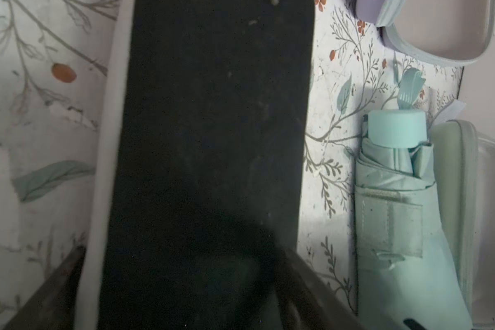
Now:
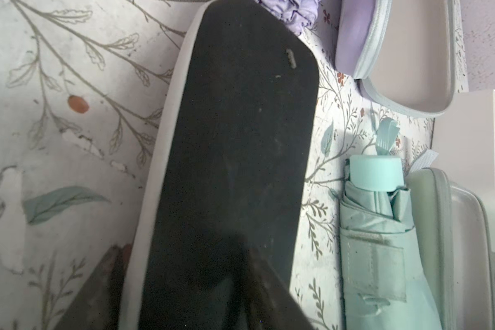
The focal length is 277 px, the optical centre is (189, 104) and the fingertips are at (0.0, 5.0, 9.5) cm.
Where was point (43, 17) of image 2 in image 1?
out of view
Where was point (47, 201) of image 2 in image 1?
[39, 177]
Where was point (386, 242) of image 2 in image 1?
[404, 200]
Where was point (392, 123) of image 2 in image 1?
[417, 73]
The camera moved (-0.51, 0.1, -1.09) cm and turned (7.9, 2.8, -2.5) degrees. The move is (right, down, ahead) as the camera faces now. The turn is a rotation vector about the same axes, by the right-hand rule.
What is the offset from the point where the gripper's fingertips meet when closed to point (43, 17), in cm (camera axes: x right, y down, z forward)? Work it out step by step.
In image 1: out of view, so can't triangulate
Estimated depth ≈ 9.7 cm
Right of the camera ≈ -5.0 cm
Down from the camera ≈ -2.8 cm
From the fingertips = (right, down, depth) - fingertips = (-5.0, -2.8, 9.7) - (0.0, 5.0, 9.5) = (-5.0, -7.8, 0.2) cm
If I closed now, would that point be between the fingertips? no
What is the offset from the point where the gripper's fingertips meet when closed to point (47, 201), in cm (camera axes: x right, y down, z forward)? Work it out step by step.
In image 1: (39, 177)
Lens distortion: small
Corrected for the turn = (39, 177) rotated by (-7.9, -2.8, 2.5) degrees = (9, 215)
Parallax in x = 9 - 47 = -38 px
Pixels from centre = 9 - 189 = -180 px
Depth = (focal length · move right - pixels from centre · move ahead) / parallax = (277 · (-0.51) - (-180) · (-1.09)) / (-38) = (-141.27 - 196.2) / (-38) = -337.47 / (-38) = 8.9 cm
Right of the camera ≈ -4.5 cm
Down from the camera ≈ 2.9 cm
From the fingertips = (right, down, depth) - fingertips = (-4.5, 2.9, 8.9) - (0.0, 5.0, 9.5) = (-4.5, -2.1, -0.6) cm
If I closed now, would that point be between the fingertips? no
